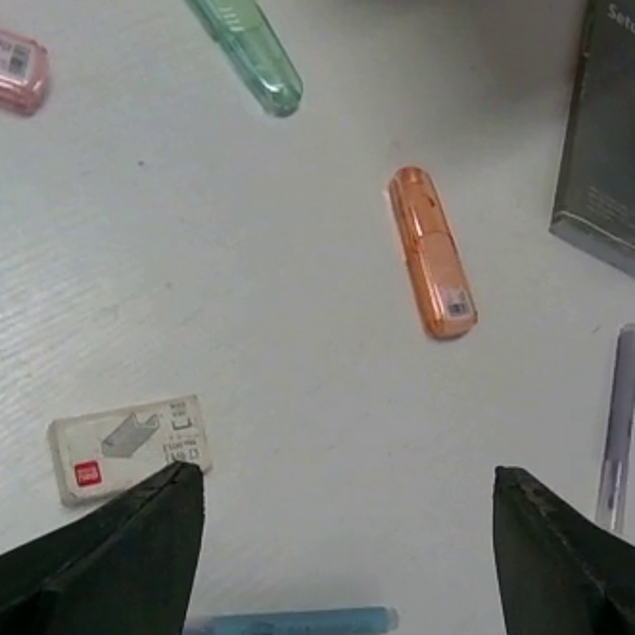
Move the blue pen @ (204, 632), not the camera: which way, horizontally, gets it centred in the image?

right

Would a 5.7 centimeters advance along the gripper axis move the fingertips beyond the level of the blue pen @ (204, 632)? (Y/N)

Y

